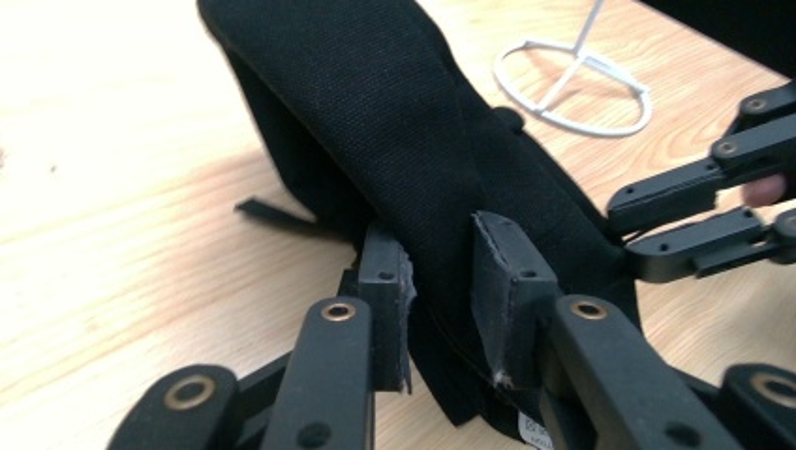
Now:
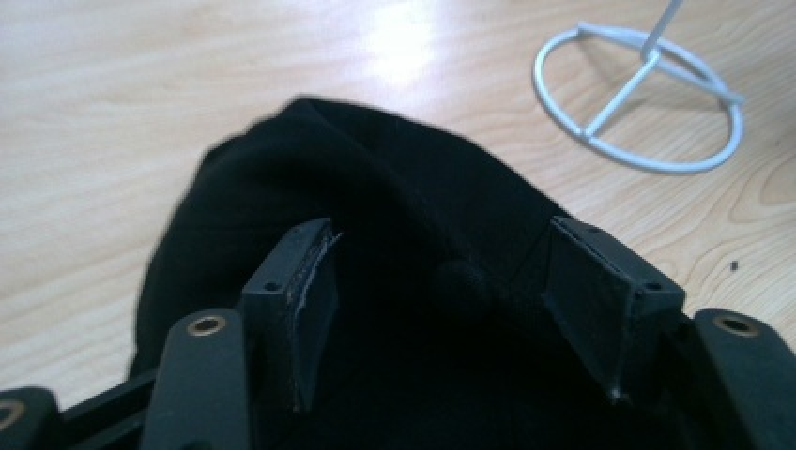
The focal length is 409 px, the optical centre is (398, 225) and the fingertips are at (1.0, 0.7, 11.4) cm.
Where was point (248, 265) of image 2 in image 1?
[323, 132]
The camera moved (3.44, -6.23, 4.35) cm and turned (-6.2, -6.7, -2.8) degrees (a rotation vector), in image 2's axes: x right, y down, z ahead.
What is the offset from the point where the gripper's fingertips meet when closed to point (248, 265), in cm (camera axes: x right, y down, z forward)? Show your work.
In image 1: (323, 132)
Lens distortion: small
Corrected for the turn = (323, 132) rotated by (6.2, 6.7, 2.8) degrees = (376, 83)
Parallax in y = 83 - 265 = -182 px
Pixels from centre = 83 - 225 = -142 px
Depth = (focal length * move down - pixels from centre * move ahead) / parallax = (409 * (-6.23) - (-142) * 4.35) / (-182) = (-2548.07 - (-617.7)) / (-182) = -1930.37 / (-182) = 10.6 cm
Right of the camera = (x - centre x) * depth / focal length = (248 - 398) * 10.6 / 409 = -3.9 cm
Down from the camera = (y - centre y) * depth / focal length = (265 - 225) * 10.6 / 409 = 1.0 cm
From the fingertips = (right, down, depth) - fingertips = (-3.9, 1.0, 10.6) - (1.0, 0.7, 11.4) = (-4.9, 0.3, -0.8) cm
Would the fingertips close on that exact spot? maybe
